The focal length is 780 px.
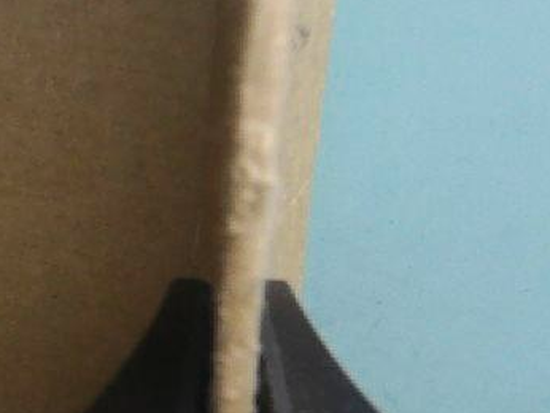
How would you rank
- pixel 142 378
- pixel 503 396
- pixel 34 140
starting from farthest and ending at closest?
pixel 503 396 > pixel 34 140 > pixel 142 378

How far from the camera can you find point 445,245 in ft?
1.29

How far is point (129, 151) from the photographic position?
175mm

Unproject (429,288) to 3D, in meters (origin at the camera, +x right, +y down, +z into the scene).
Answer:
(0.073, 0.038, 0.385)

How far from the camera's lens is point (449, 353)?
0.38m

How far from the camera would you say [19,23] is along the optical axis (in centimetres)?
16.9

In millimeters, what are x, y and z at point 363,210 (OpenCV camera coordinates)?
(43, 2, 392)

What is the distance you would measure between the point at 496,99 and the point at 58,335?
299mm

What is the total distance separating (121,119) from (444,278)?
0.25m

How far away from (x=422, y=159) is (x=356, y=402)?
1.065 ft

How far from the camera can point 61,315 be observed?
7.26 inches

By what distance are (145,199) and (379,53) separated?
26.7 centimetres

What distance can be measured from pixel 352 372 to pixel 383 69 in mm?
156

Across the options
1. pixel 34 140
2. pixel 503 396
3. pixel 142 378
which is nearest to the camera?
pixel 142 378

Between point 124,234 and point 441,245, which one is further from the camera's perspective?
point 441,245

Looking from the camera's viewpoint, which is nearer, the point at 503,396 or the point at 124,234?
the point at 124,234

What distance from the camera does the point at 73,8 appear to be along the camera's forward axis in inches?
6.63

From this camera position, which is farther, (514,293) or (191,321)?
(514,293)

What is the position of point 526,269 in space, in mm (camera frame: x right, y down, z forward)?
(120, 29, 394)

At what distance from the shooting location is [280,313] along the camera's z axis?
10.8cm

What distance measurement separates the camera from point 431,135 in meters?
0.41

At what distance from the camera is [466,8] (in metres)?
0.43

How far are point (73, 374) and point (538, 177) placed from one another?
289mm
